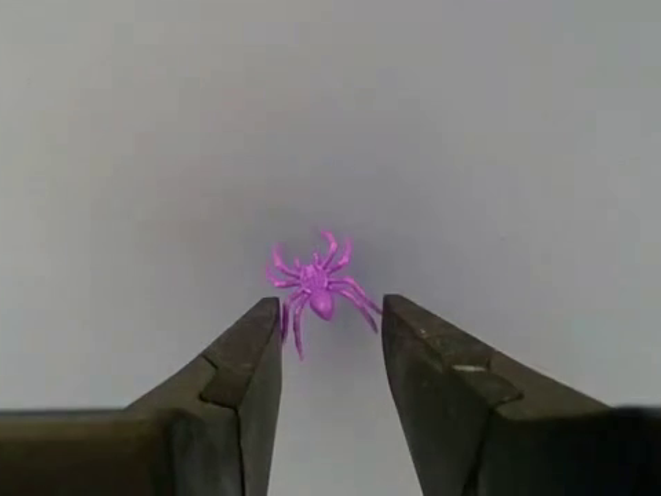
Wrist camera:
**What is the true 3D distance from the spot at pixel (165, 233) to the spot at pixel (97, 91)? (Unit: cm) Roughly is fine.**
4 centimeters.

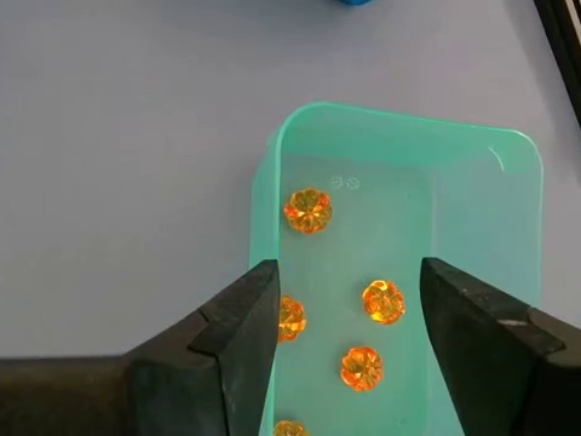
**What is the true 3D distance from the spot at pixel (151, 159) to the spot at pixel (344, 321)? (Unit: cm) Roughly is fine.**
12 centimeters.

